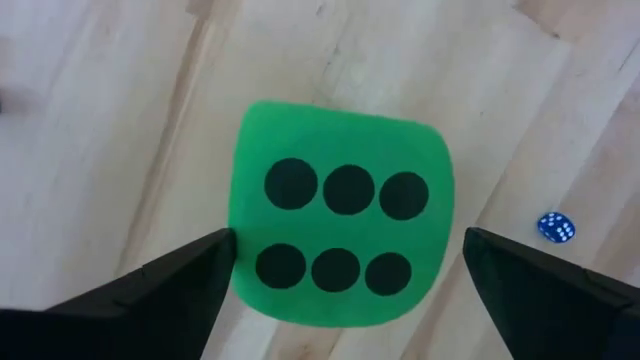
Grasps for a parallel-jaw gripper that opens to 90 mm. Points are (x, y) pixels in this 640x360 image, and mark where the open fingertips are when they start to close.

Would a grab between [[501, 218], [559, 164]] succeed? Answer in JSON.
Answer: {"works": false, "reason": "misses"}

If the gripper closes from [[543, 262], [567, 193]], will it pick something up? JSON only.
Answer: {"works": false, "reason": "slips"}

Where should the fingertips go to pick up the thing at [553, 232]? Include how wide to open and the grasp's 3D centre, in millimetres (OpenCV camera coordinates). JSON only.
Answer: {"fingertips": [[535, 250], [574, 204]], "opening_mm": 36, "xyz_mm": [146, 28, 201]}

